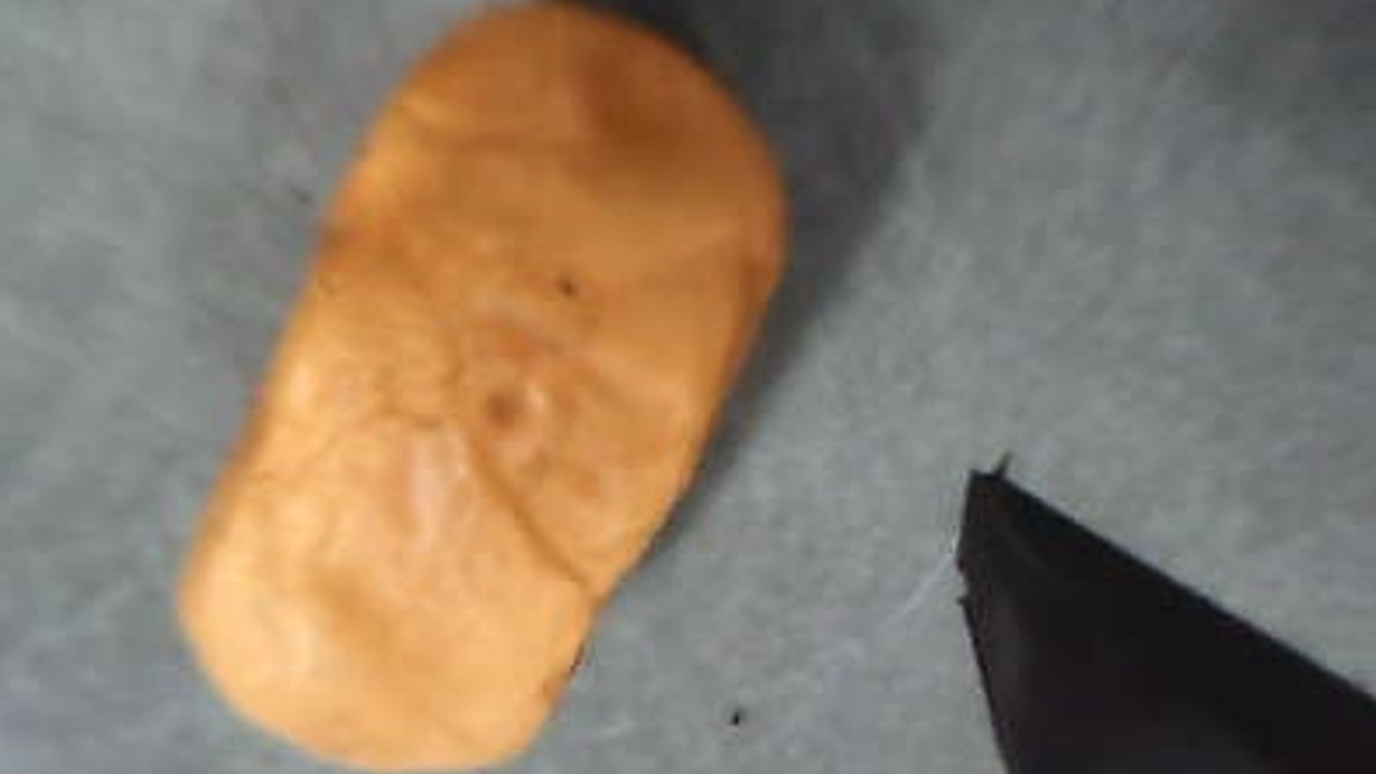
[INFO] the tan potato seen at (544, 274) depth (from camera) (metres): 0.17
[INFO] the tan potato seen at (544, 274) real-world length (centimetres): 9
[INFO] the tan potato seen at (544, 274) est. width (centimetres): 5
